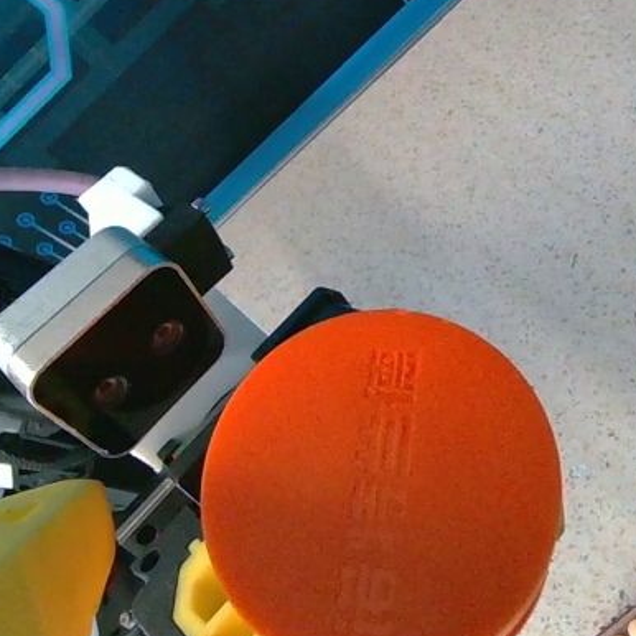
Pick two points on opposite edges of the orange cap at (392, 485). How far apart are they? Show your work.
Actual size ≈ 4.5 cm
Opposite edges: (203, 485), (559, 485)
Size in pixels = 559 − 203 = 356 px
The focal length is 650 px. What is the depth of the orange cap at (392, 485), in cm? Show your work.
Distance = focal length × actual size / size in pixels = 650 × 4.5 / 356 = 8.2 cm
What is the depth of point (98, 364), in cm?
14.3
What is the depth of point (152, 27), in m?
0.648
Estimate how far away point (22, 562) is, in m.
0.071
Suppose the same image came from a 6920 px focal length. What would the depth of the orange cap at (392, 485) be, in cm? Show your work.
Distance = focal length × actual size / size in pixels = 6920 × 4.5 / 356 = 87.5 cm
